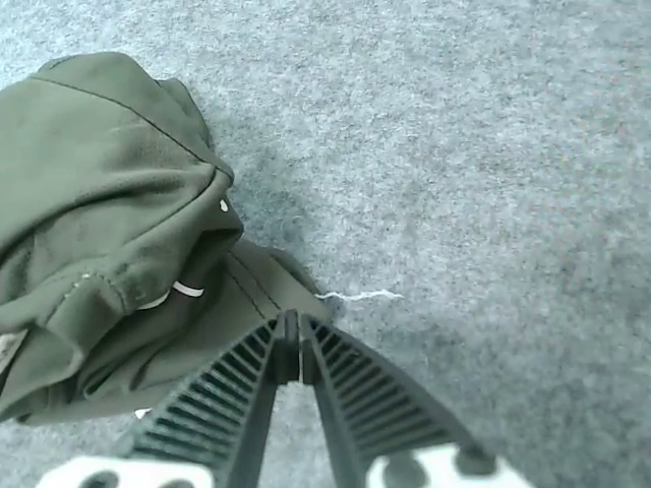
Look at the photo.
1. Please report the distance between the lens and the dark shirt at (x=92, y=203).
It's 5.1 inches away.
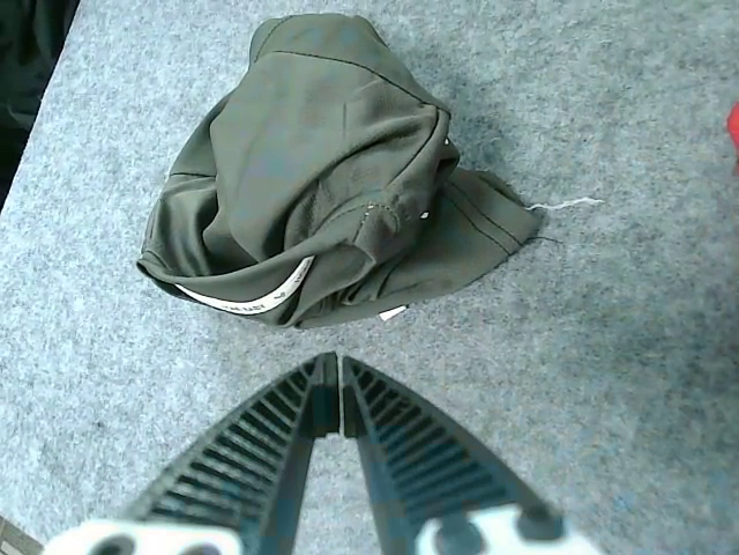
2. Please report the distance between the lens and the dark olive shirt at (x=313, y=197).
It's 7.9 inches away.
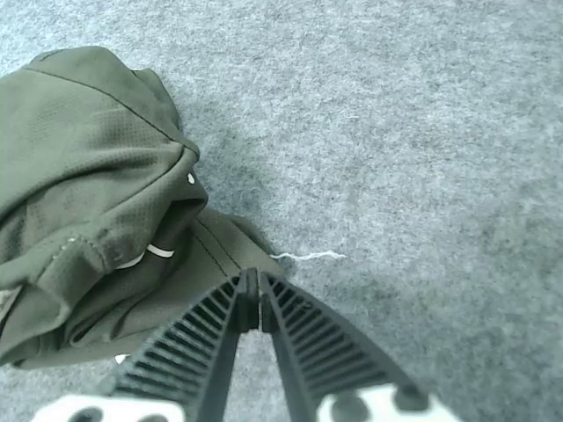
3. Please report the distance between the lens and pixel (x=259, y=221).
It's 7.6 inches away.
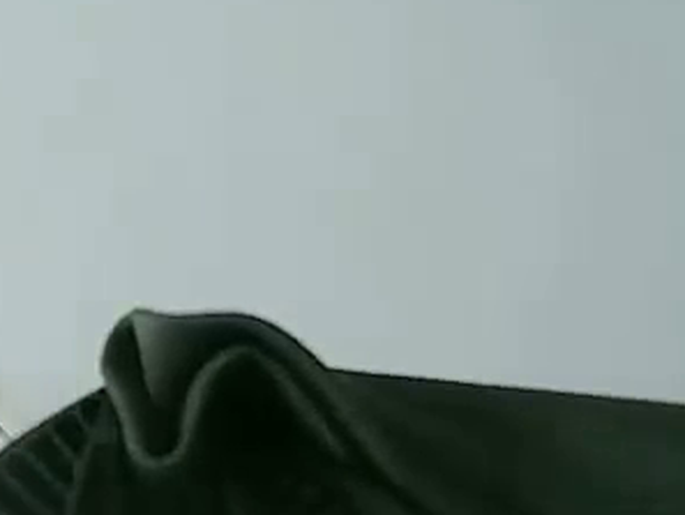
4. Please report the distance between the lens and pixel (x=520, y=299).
It's 20.6 inches away.
